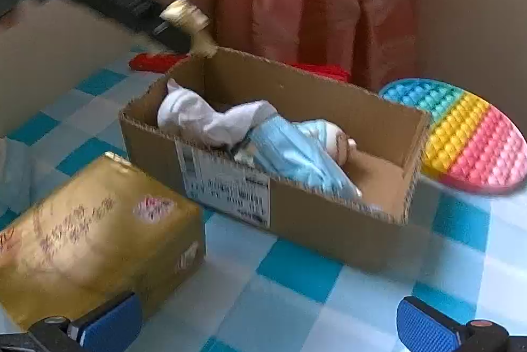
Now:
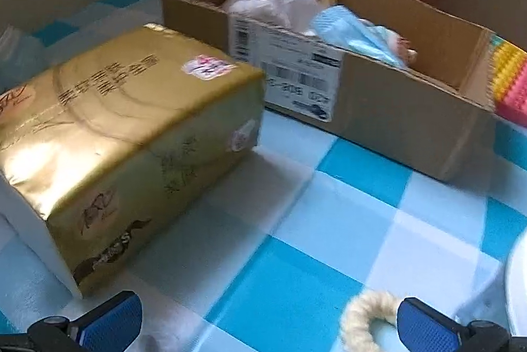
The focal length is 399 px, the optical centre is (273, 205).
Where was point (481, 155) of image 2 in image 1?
[417, 236]
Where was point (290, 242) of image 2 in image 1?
[229, 341]
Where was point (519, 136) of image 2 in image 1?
[464, 205]
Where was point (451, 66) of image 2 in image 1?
[395, 147]
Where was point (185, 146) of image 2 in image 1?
[137, 281]
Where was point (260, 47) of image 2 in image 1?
[204, 169]
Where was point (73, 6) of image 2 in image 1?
[54, 95]
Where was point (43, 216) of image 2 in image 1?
hidden
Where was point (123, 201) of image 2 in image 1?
hidden
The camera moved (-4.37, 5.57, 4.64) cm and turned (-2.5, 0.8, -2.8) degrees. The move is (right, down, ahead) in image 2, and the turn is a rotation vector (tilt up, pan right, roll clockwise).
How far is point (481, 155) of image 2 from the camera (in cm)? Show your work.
In image 1: (417, 236)
Lens distortion: too large to triangulate
Depth: about 26.9 cm
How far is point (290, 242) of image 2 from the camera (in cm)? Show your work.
In image 1: (229, 341)
Lens distortion: too large to triangulate
Depth: about 19.6 cm
